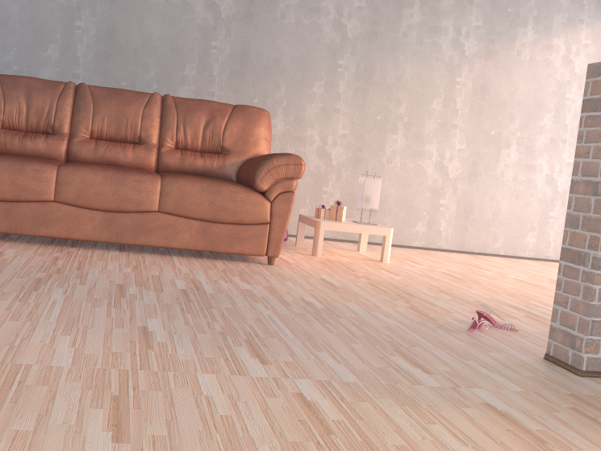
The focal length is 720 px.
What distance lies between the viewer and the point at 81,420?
58.8 inches

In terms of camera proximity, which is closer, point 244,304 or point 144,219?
point 244,304

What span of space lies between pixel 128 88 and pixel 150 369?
13.1 ft

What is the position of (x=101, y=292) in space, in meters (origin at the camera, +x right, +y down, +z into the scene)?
(-0.79, 0.27, 2.80)

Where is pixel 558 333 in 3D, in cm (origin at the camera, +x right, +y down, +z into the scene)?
(90, 38, 258)

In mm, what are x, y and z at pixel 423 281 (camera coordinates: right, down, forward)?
(713, 329, 4233)

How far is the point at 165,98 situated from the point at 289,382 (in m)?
3.13

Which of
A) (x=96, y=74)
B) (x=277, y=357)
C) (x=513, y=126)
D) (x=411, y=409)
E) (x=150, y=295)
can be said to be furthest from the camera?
(x=513, y=126)

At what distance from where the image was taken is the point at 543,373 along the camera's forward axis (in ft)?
7.92

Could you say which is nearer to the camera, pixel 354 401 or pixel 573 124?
pixel 354 401

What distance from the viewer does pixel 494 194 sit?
6.34m

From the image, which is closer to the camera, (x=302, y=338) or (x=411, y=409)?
(x=411, y=409)

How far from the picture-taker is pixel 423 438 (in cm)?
167

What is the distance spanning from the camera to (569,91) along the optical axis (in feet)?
21.0

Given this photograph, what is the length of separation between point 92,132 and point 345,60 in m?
2.34

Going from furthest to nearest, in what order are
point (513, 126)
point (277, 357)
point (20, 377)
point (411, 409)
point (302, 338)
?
1. point (513, 126)
2. point (302, 338)
3. point (277, 357)
4. point (411, 409)
5. point (20, 377)

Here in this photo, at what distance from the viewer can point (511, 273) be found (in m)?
5.26

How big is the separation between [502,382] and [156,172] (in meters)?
2.89

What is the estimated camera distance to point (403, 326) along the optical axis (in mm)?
2893

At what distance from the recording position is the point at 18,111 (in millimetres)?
4350

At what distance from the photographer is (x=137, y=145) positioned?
4502 millimetres

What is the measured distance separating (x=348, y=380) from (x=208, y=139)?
2.89m

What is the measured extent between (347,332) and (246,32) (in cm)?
363
